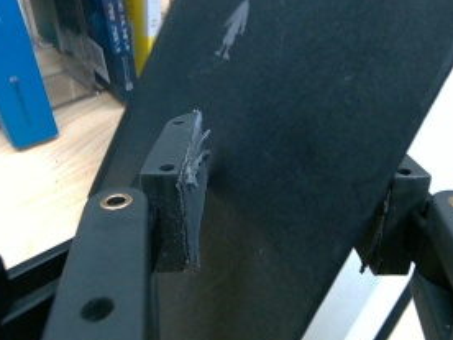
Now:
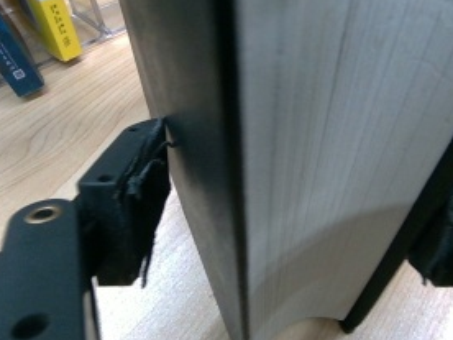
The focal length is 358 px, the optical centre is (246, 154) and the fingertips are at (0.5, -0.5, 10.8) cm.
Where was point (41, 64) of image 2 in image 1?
[138, 82]
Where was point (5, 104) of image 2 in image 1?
[107, 107]
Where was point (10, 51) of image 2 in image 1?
[130, 69]
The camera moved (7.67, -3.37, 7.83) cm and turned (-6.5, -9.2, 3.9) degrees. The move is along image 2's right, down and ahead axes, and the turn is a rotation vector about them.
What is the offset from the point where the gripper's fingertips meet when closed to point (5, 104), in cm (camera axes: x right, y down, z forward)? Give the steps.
Match in image 1: (107, 107)
Lens distortion: small
Without the rotation = (107, 107) rotated by (6.5, 9.2, -3.9) degrees = (164, 76)
Disparity in x = 164 - 5 = 159 px
Pixels from centre = 164 - 246 = -82 px
Depth = (focal length * move right - pixels from centre * move ahead) / disparity = (358 * 7.67 - (-82) * 7.83) / 159 = (2745.86 - (-642.06)) / 159 = 3387.92 / 159 = 21.3 cm
Right of the camera: about -14.5 cm
Down from the camera: about -3.0 cm
Offset = (right, down, depth) - fingertips = (-14.5, -3.0, 21.3) - (0.5, -0.5, 10.8) = (-15.0, -2.5, 10.5) cm
Between the fingers? no
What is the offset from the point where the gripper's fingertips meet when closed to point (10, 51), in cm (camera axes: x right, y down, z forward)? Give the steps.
Match in image 1: (130, 69)
Lens distortion: small
Without the rotation = (130, 69) rotated by (6.5, 9.2, -3.9) degrees = (181, 35)
Disparity in x = 181 - 10 = 171 px
Pixels from centre = 181 - 246 = -65 px
Depth = (focal length * move right - pixels from centre * move ahead) / disparity = (358 * 7.67 - (-65) * 7.83) / 171 = (2745.86 - (-508.95)) / 171 = 3254.81 / 171 = 19.0 cm
Right of the camera: about -12.6 cm
Down from the camera: about -5.6 cm
Offset = (right, down, depth) - fingertips = (-12.6, -5.6, 19.0) - (0.5, -0.5, 10.8) = (-13.1, -5.1, 8.2) cm
Between the fingers? no
